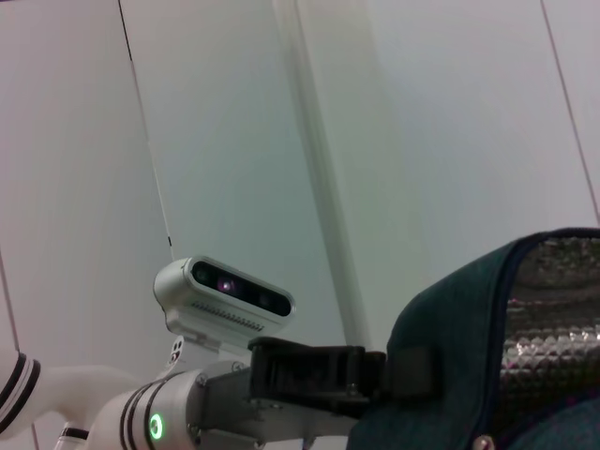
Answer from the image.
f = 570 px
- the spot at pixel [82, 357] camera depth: 1.3 m
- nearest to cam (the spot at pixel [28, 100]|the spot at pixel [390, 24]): The spot at pixel [390, 24]
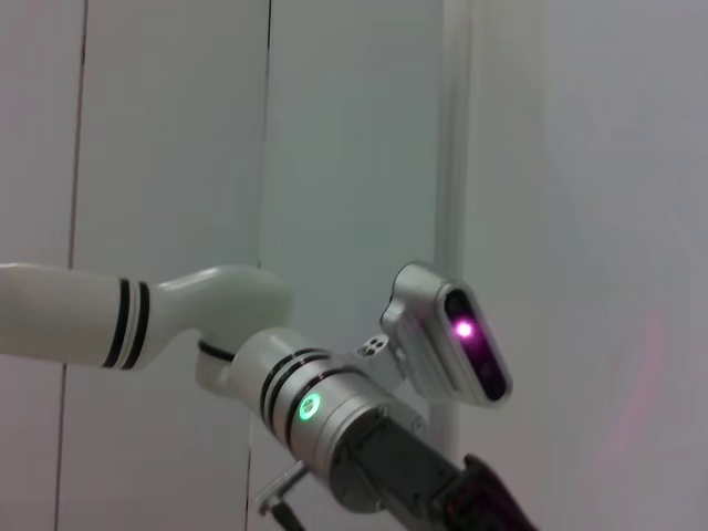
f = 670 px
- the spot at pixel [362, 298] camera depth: 1.4 m
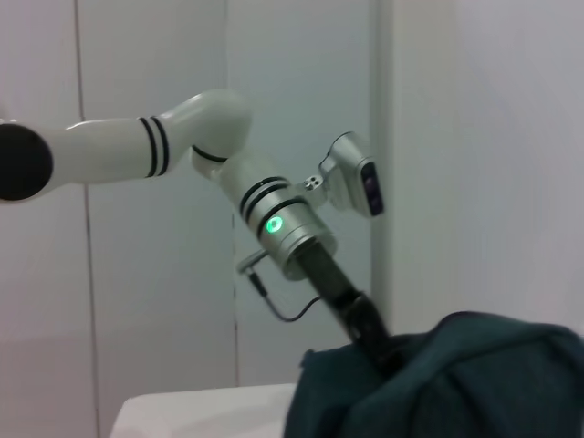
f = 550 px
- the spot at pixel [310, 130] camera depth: 1.4 m
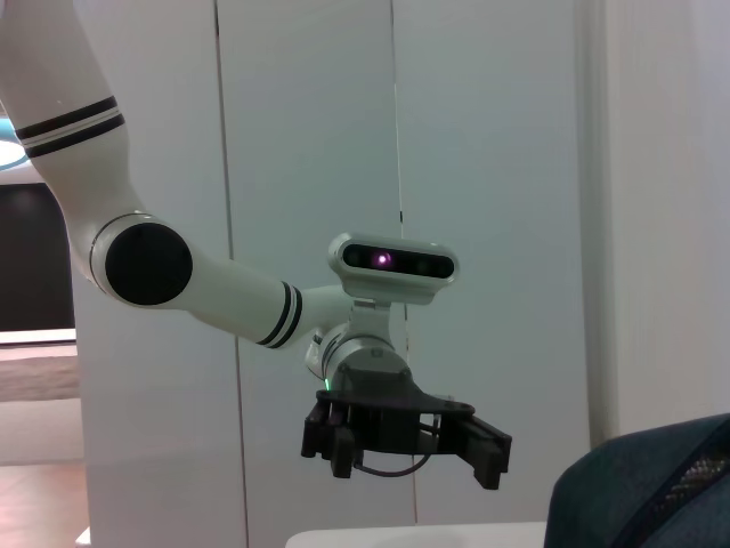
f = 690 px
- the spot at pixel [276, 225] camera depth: 1.5 m
